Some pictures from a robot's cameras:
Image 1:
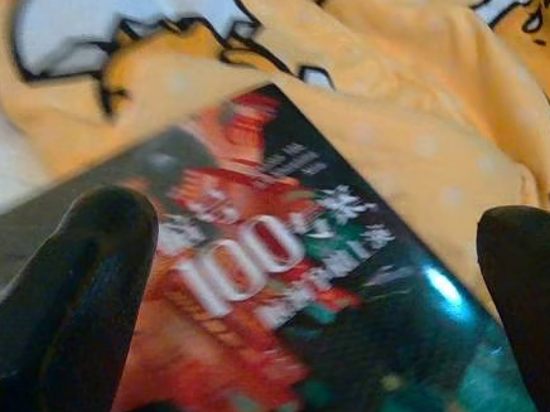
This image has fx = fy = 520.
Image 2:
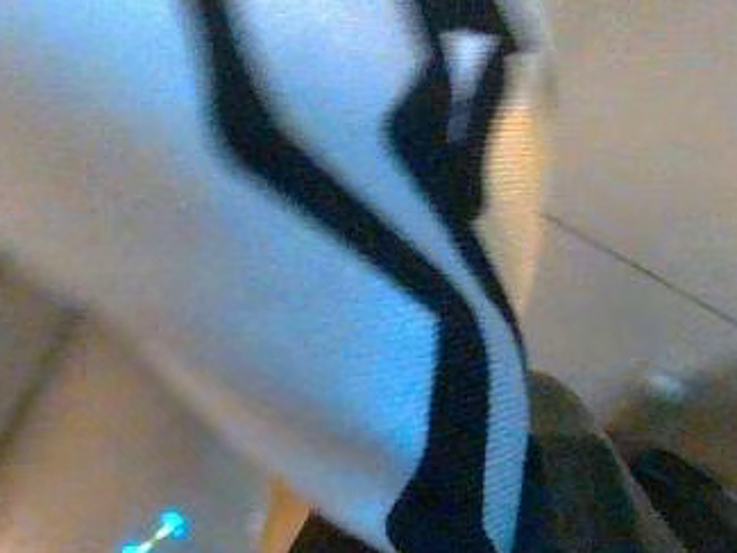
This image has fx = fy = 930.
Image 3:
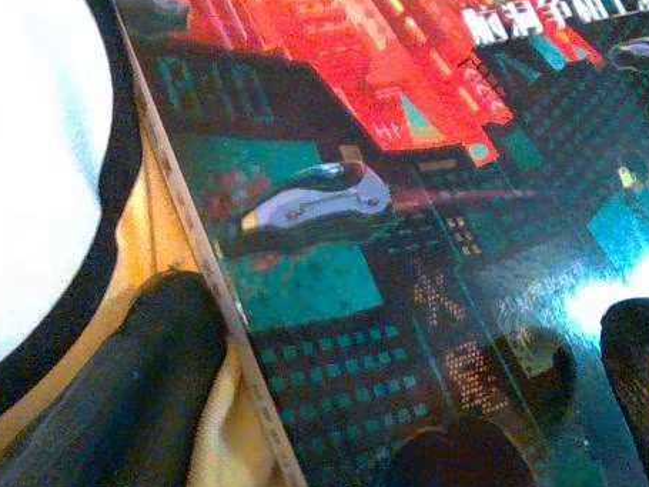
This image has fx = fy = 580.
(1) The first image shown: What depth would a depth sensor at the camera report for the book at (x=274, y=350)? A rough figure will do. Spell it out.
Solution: seventeen centimetres
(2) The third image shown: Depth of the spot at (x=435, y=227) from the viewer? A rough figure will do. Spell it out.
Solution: ten centimetres
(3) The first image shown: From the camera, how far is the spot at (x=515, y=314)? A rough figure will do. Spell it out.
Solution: nine centimetres
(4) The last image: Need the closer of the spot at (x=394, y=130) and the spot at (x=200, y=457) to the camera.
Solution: the spot at (x=200, y=457)
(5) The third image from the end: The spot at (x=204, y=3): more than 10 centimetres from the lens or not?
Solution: yes
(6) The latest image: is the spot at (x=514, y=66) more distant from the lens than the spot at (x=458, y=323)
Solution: yes
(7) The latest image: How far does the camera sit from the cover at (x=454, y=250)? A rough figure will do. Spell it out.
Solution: ten centimetres
